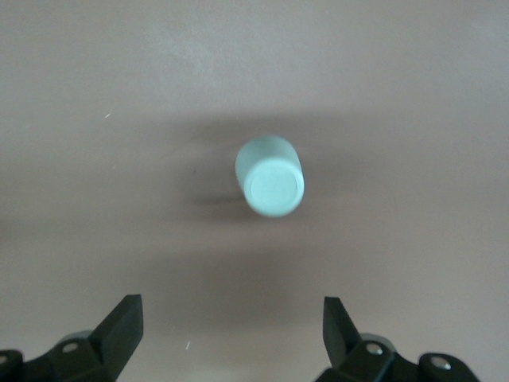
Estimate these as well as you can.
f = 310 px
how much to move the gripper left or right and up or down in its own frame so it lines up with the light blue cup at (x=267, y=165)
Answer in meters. It's 0.022 m to the right and 0.070 m up in the gripper's frame.
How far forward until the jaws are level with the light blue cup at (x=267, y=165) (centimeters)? 12.2 cm from the fingertips.
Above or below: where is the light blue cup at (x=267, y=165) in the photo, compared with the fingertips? The light blue cup at (x=267, y=165) appears above the fingertips in the photo.
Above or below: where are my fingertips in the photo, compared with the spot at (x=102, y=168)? In the photo, the fingertips are below the spot at (x=102, y=168).
